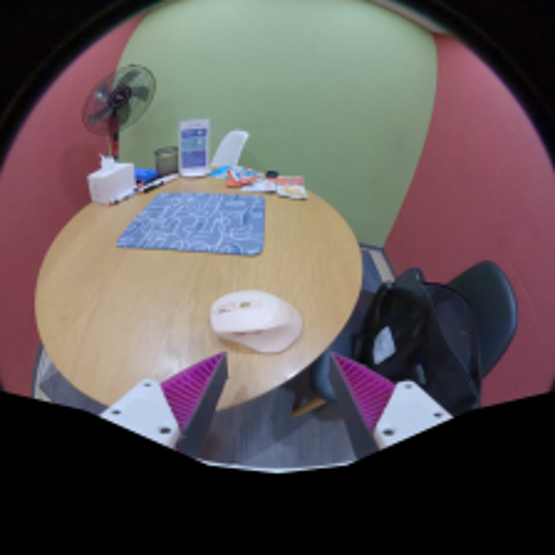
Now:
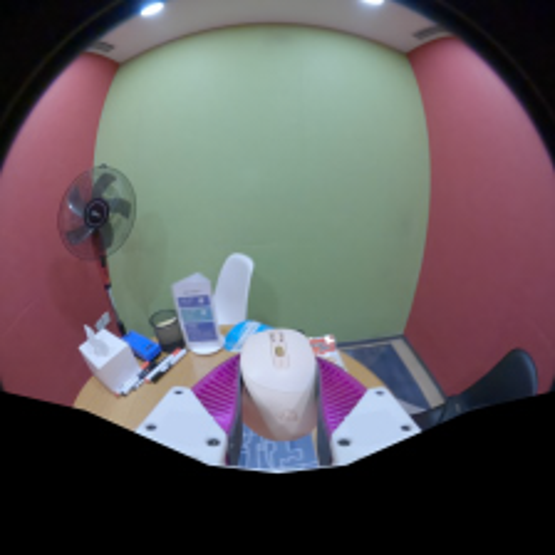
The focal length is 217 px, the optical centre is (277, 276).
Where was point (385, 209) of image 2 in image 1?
[381, 124]
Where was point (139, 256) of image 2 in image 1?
[147, 137]
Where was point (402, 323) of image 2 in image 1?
[384, 236]
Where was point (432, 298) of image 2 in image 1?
[415, 216]
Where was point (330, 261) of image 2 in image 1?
[321, 154]
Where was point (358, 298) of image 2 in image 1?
[343, 195]
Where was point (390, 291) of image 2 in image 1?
[375, 198]
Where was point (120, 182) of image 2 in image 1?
[143, 75]
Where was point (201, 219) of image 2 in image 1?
[209, 104]
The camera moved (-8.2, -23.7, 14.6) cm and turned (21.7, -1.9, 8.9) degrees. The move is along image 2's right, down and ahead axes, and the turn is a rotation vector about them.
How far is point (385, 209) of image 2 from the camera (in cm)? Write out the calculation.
Same point in image 1: (381, 124)
Lens distortion: too large to triangulate
Depth ≈ 122.2 cm
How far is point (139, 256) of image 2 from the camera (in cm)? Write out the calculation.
Same point in image 1: (147, 137)
Lens distortion: too large to triangulate
Depth ≈ 123.4 cm
